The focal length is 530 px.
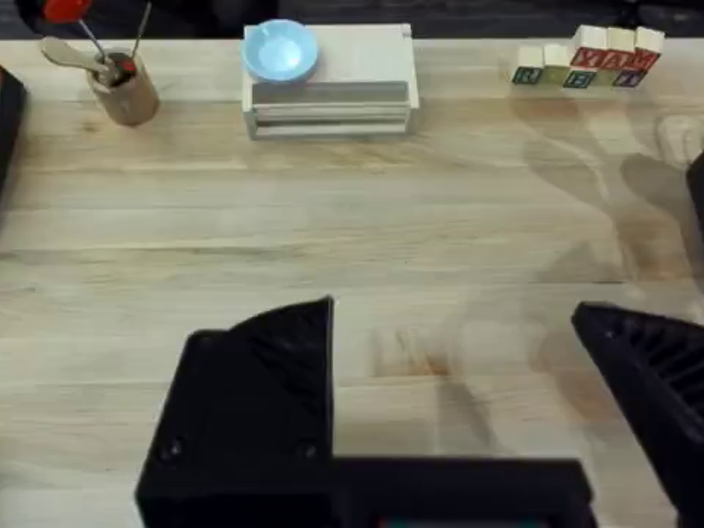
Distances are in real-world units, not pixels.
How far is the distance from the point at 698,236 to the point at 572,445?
273mm

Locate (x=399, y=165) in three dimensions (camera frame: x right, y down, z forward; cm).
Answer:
(5.3, -11.1, 60.0)

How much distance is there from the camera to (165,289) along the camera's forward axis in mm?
536

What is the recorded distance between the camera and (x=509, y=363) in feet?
1.733

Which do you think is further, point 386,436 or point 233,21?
point 233,21

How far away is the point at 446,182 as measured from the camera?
1.953ft

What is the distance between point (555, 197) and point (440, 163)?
130 millimetres

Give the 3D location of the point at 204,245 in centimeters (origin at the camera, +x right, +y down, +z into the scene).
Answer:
(-15.4, -1.9, 55.5)

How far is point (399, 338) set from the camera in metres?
0.532

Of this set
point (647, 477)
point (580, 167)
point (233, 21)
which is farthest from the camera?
point (233, 21)

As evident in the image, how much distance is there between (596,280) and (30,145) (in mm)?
631

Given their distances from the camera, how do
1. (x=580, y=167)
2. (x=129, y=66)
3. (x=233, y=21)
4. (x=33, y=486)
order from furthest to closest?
(x=233, y=21), (x=580, y=167), (x=129, y=66), (x=33, y=486)

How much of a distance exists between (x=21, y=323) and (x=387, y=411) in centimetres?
37.0

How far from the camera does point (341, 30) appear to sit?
0.595m

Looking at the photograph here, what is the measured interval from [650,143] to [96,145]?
0.630 meters

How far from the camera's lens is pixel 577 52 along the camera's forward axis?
1.973 feet

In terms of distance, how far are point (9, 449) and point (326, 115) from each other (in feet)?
1.463

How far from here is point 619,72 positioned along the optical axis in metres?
0.626

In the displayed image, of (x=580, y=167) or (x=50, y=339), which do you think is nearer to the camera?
(x=50, y=339)

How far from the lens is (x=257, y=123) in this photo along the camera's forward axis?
589 millimetres

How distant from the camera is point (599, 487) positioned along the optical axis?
0.492m

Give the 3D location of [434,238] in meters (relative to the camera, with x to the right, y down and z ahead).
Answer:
(0.088, -0.027, 0.571)

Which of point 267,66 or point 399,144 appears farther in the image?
point 399,144
